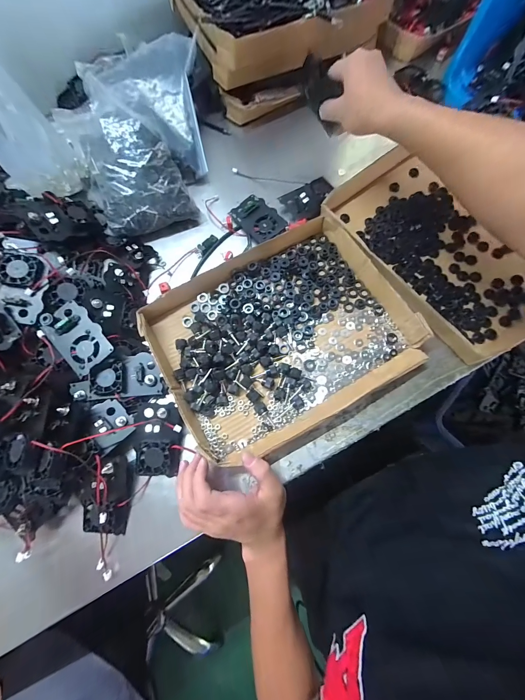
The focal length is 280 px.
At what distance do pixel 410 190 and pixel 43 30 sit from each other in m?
1.018

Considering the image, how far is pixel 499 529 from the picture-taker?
0.698 feet

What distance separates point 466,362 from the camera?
0.362m

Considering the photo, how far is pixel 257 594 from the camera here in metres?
0.323

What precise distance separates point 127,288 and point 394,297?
370mm

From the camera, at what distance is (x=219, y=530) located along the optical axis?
30.1 cm

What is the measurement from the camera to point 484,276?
39.7 cm

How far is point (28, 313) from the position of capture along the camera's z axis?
34.7cm

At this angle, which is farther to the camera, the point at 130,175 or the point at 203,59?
the point at 203,59

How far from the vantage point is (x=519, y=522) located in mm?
208

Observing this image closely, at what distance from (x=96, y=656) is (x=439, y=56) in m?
1.222

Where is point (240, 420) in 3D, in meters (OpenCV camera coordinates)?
(-0.028, 0.092, 0.363)

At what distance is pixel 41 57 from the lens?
28.86 inches

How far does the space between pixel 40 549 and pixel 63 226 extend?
0.424 meters

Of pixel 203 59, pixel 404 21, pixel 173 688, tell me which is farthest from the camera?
pixel 173 688

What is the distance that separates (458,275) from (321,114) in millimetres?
316

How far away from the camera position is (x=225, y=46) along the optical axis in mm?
413

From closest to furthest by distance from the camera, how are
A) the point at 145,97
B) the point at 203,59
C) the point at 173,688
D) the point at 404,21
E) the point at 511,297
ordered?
1. the point at 511,297
2. the point at 145,97
3. the point at 203,59
4. the point at 404,21
5. the point at 173,688

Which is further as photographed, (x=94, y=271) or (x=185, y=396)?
(x=94, y=271)

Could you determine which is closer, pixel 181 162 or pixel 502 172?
pixel 502 172

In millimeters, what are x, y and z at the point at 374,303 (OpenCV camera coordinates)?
(161, -67, 398)

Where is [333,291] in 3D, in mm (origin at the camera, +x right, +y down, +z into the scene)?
(103, -85, 403)

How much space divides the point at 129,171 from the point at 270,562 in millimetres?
537
